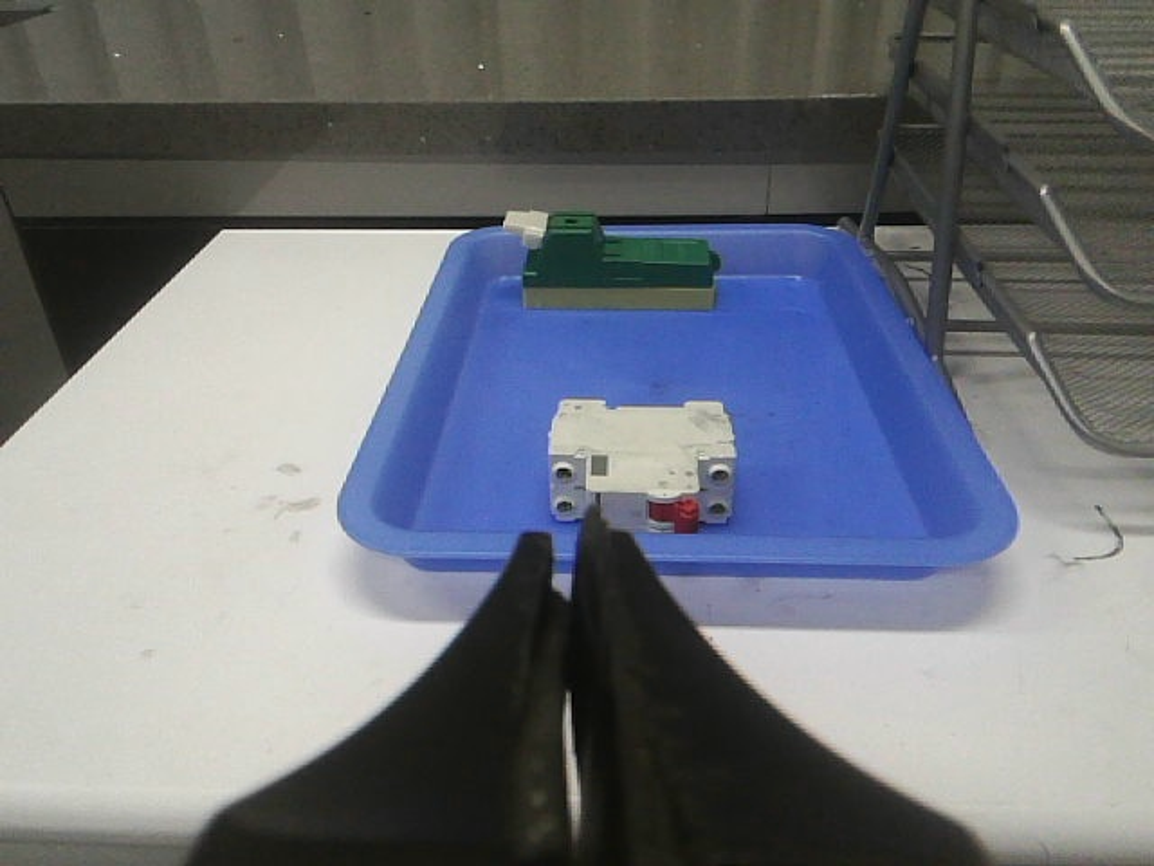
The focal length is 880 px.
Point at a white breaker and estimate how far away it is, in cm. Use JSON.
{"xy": [655, 464], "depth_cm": 35.3}
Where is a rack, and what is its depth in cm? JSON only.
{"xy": [1028, 172], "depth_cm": 36.8}
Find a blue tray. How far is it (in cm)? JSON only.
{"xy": [868, 479], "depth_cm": 39.7}
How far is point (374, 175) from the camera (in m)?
0.661
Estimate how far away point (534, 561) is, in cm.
11.1
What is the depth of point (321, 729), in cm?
29.2
